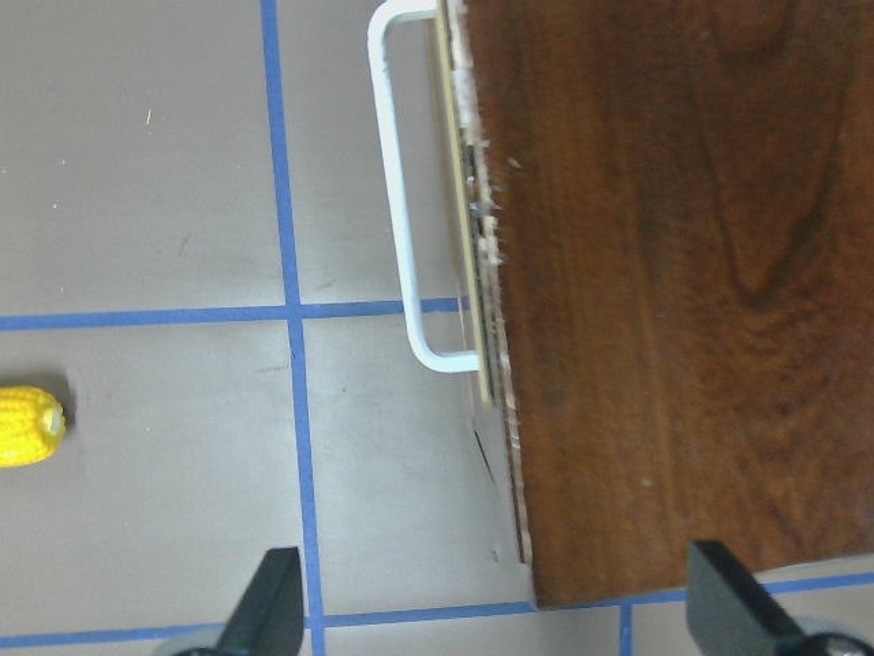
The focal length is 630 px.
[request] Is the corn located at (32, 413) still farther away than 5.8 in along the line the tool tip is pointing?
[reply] Yes
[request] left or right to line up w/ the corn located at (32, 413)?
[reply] Left
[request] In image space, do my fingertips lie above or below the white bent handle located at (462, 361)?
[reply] Below
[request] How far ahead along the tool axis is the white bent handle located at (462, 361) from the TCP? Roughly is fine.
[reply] About 14 cm
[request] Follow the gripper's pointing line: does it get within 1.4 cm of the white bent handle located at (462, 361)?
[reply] No
